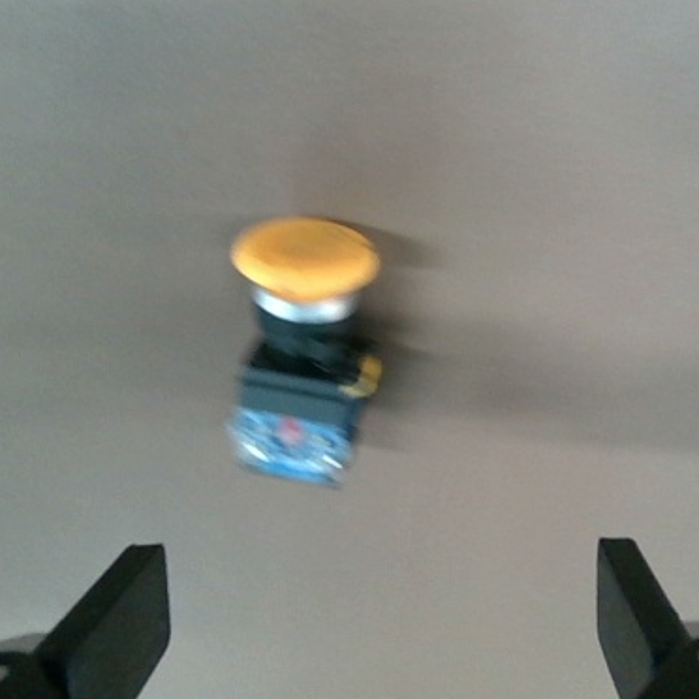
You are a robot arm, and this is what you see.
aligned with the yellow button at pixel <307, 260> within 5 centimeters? No
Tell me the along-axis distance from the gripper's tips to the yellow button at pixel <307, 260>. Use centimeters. 4.2 centimeters
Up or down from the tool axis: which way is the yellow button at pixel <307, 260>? Up
